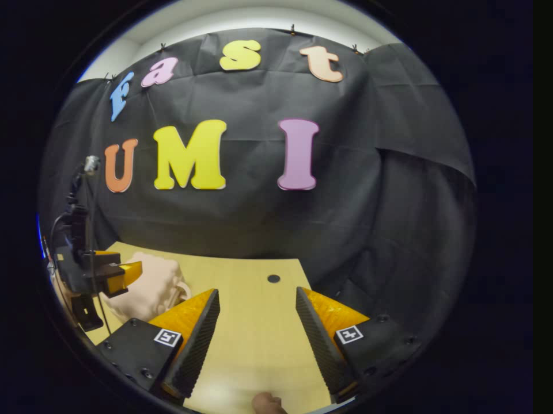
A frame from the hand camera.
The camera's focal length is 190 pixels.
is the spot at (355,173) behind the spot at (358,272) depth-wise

no

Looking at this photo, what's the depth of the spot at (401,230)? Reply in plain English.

Looks like 69.8 cm.

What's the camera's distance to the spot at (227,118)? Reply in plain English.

It's about 62.4 cm away.

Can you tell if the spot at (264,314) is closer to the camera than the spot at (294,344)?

no

